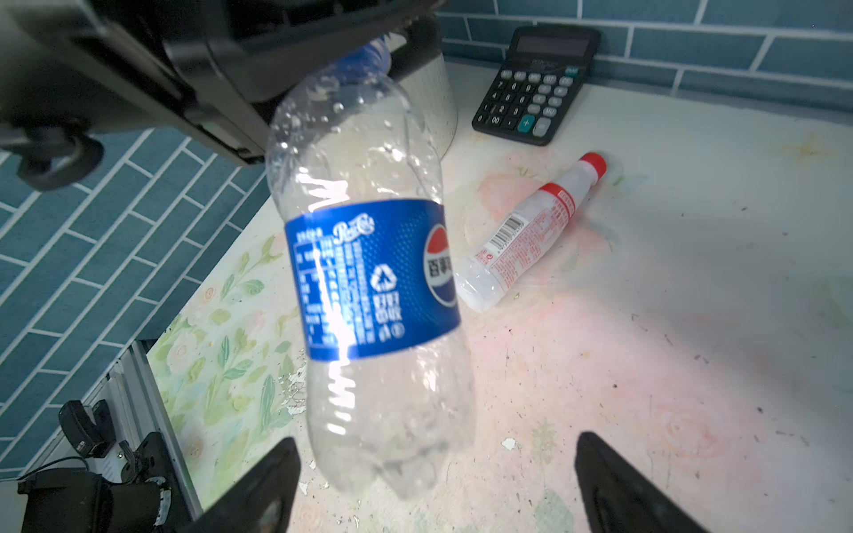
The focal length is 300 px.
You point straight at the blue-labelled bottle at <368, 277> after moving 1.7 cm left and 5.0 cm up.
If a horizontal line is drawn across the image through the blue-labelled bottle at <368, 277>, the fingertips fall below it.
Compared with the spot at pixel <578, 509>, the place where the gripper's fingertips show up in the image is higher.
